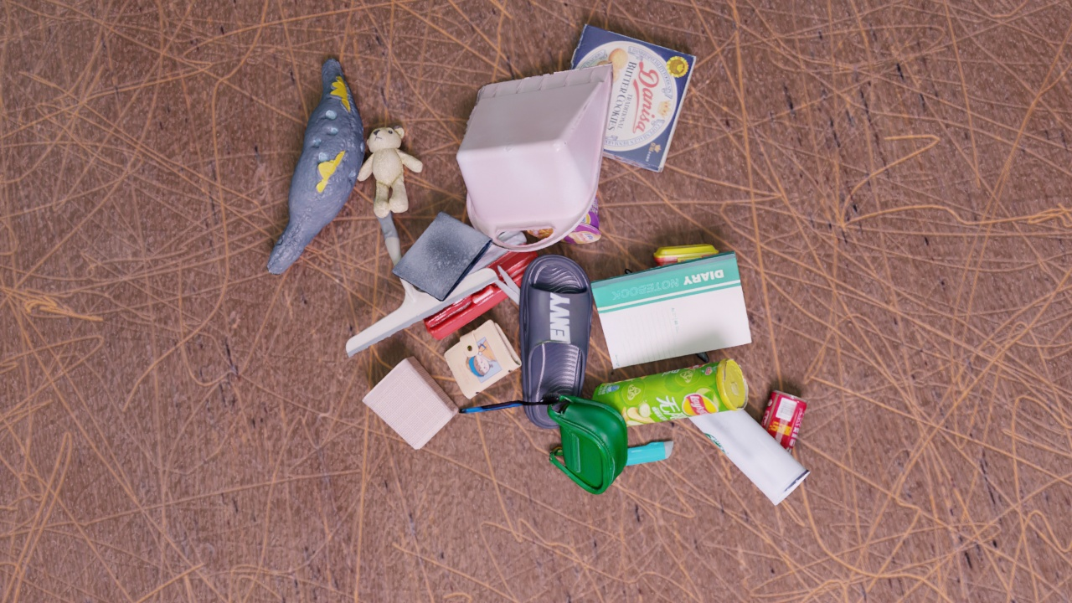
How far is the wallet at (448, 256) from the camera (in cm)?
108.8
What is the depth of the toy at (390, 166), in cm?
116.9
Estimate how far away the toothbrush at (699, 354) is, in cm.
116.9
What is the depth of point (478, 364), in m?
1.143
